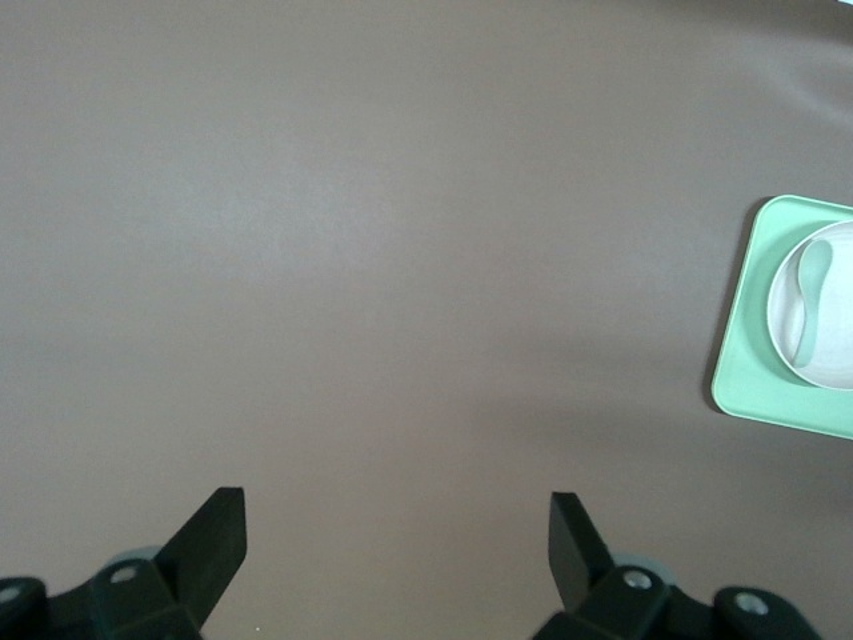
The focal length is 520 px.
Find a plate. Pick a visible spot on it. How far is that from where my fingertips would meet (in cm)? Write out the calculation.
Where the fingertips would meet: at (398, 521), depth ≈ 16.4 cm
Plate: at (828, 370), depth ≈ 60.7 cm
Ahead = object depth − fingertip depth = 60.7 − 16.4 = 44.3 cm
Right of the fingertips ≈ 48.2 cm
Down from the fingertips ≈ -1.0 cm
Distance = √(ahead² + right² + down²) = √(44.3² + 48.2² + (-1.0)²) = 65.5 cm
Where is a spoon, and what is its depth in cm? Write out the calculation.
Position in the image: (816, 260)
Edges: (794, 367), (819, 240)
Size in pixels = √((819 − 794)² + (367 − 240)²) = 129 px
Actual size ≈ 15.0 cm
Distance from the camera = focal length × actual size / size in pixels = 520 × 15.0 / 129 = 60.5 cm
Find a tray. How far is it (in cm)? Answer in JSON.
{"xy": [753, 386], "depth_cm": 61.9}
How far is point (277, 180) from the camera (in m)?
0.608
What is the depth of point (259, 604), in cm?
65.8
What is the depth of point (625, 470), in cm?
63.6
